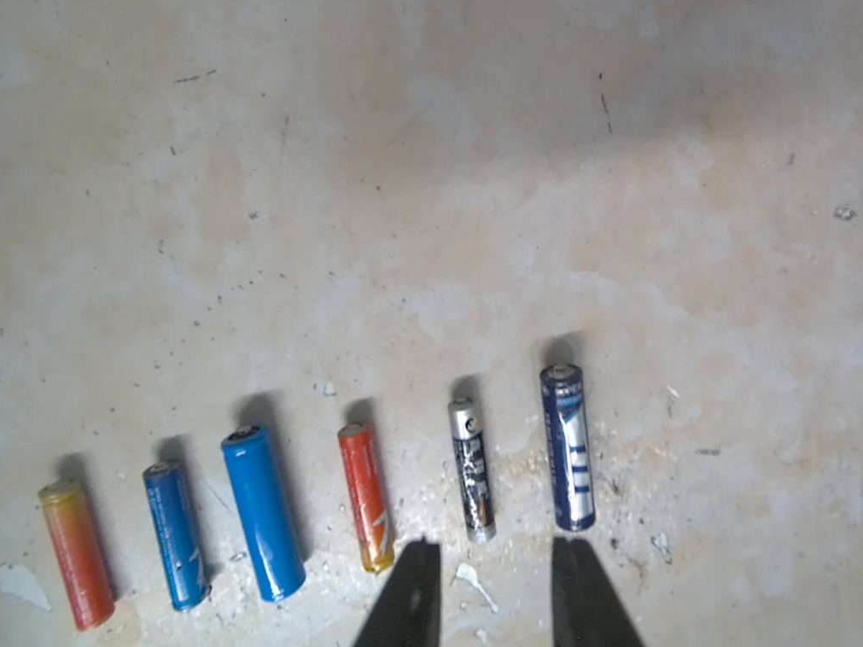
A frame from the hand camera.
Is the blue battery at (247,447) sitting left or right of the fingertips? left
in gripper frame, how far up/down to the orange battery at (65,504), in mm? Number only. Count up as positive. -53
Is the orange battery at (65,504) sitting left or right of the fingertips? left
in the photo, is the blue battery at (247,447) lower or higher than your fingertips higher
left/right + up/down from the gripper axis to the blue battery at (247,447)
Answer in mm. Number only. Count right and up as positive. (-68, -38)
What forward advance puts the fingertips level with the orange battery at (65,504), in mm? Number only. 58
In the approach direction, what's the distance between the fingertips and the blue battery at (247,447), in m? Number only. 0.07
